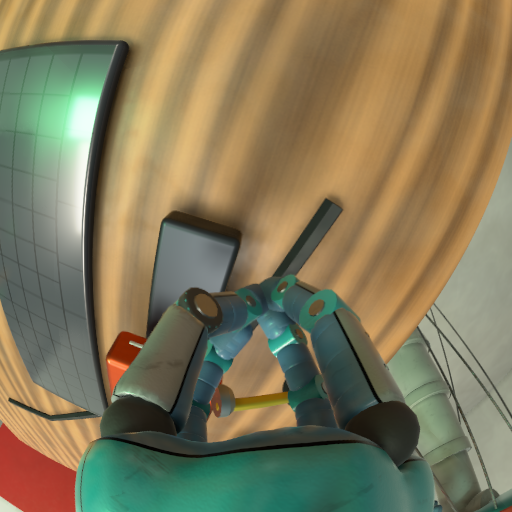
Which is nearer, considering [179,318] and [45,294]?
[179,318]

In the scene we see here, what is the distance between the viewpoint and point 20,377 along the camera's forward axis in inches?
12.33

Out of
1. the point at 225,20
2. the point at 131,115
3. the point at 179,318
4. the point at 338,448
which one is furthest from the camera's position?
the point at 131,115

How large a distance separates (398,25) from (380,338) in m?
0.278

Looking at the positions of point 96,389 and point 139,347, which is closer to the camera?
point 139,347

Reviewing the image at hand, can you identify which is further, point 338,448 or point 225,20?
point 225,20

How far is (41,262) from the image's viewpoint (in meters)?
0.182

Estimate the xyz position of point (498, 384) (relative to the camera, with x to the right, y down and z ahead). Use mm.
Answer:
(2838, 1504, 1776)

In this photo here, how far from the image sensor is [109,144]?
154 millimetres

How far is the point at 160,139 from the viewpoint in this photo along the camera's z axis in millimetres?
154

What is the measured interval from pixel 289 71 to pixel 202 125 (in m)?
0.067

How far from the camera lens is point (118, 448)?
0.091 ft

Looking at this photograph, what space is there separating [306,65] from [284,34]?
1.05 inches

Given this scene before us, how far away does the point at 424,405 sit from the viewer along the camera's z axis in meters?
0.450

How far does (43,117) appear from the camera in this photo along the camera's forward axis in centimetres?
12.7

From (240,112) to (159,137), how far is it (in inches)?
2.25

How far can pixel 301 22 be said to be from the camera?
11.7 cm

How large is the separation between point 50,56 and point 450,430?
0.831 meters

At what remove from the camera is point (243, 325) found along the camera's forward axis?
0.314ft

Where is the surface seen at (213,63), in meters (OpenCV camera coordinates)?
(-0.027, -0.124, 0.132)

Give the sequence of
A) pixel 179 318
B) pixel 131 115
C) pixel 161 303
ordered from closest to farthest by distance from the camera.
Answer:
pixel 179 318 → pixel 131 115 → pixel 161 303

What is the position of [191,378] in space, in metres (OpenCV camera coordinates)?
(-0.015, 0.028, 0.054)

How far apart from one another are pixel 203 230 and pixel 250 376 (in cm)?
17.6
